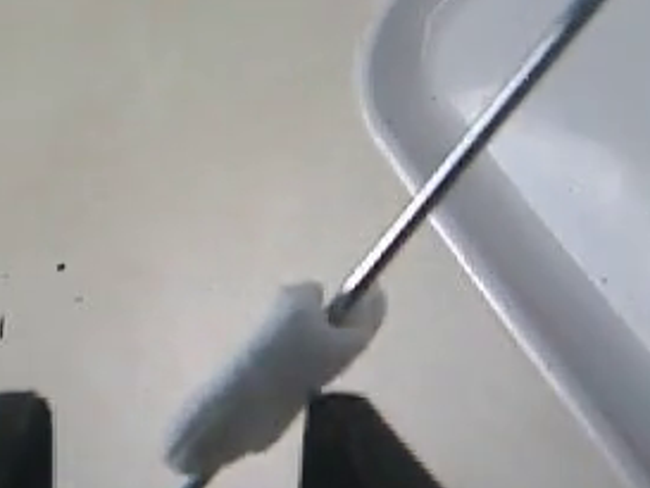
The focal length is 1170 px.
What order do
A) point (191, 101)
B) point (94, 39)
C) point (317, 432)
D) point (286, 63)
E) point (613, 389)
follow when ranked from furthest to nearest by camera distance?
point (94, 39) → point (191, 101) → point (286, 63) → point (613, 389) → point (317, 432)

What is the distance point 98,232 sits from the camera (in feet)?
1.307

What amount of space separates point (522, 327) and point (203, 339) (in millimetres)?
118

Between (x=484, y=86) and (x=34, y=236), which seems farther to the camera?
(x=34, y=236)

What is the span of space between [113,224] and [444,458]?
0.505ft

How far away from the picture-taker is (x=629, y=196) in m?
0.266

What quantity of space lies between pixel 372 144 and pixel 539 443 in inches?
3.56

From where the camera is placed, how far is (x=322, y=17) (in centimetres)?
33.7

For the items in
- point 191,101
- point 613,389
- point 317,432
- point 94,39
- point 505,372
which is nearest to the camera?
point 317,432

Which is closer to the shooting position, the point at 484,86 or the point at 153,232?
the point at 484,86

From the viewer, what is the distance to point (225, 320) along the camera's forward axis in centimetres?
35.0

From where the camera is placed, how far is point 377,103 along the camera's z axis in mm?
308

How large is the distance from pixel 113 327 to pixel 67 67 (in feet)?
0.341

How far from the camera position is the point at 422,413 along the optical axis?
29.7cm

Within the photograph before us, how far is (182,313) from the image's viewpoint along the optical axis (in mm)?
363

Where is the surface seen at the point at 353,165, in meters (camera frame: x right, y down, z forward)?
(0.008, -0.022, 0.323)

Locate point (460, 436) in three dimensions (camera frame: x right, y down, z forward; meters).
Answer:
(0.032, 0.045, 0.289)

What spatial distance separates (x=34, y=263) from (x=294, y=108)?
0.136 meters

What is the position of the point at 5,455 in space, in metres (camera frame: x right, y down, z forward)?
(-0.027, 0.018, 0.098)

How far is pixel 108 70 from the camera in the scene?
1.338ft

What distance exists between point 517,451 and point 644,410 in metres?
0.034

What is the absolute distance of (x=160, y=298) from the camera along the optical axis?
37.1 centimetres

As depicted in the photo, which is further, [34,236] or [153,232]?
[34,236]
